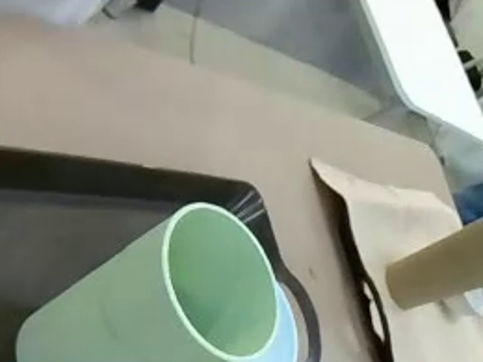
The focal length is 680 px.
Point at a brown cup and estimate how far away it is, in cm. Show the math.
Position in the image: (474, 258)
Endpoints: (438, 241), (463, 291)
Apparent span = sqrt((463 - 438)^2 + (291 - 241)^2) = 56 px
True span: about 6.9 cm
Distance from the camera = focal length * true span / apparent span = 680 * 6.9 / 56 = 83.8 cm
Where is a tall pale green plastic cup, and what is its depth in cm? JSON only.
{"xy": [134, 333], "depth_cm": 33.0}
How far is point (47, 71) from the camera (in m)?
0.505
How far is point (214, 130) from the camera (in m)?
0.679
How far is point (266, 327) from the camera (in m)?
0.374
